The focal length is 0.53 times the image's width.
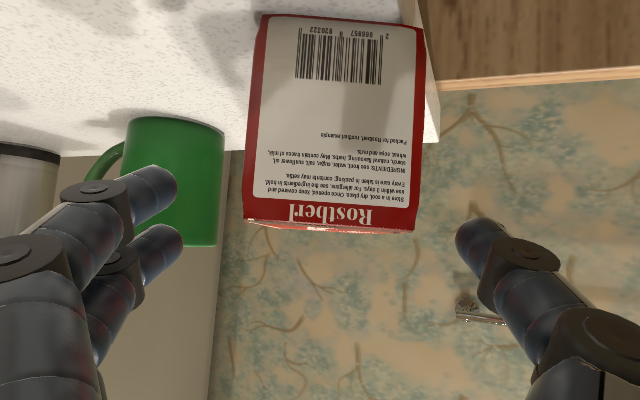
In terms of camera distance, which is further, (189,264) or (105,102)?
(189,264)

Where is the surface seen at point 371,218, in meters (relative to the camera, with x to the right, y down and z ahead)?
(0.018, 0.006, 0.121)

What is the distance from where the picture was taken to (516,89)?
2.435 ft

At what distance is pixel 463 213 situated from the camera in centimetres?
75.4

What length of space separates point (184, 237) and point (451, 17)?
251 mm

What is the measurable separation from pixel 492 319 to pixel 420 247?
201mm

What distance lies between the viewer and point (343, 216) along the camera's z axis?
0.121 metres

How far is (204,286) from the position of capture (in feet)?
3.057

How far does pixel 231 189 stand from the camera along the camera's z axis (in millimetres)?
1004

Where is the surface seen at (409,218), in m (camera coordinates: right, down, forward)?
(0.031, 0.007, 0.123)

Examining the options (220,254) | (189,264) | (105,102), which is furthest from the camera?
(220,254)

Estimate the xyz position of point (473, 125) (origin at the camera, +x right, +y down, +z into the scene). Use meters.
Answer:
(0.337, -0.163, 0.767)

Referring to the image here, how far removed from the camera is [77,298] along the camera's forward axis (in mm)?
65

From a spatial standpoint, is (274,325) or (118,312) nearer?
(118,312)

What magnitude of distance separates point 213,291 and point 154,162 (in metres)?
0.784

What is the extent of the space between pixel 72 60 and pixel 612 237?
83.0cm

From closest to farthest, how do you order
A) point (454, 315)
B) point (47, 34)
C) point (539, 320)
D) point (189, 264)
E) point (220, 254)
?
point (539, 320)
point (47, 34)
point (454, 315)
point (189, 264)
point (220, 254)

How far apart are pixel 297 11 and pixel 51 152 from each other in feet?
1.427

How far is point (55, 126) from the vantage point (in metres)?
0.315

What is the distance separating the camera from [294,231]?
0.909 metres

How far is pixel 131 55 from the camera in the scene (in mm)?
170

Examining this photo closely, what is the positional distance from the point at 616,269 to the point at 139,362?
3.164ft

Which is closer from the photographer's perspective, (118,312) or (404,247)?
(118,312)
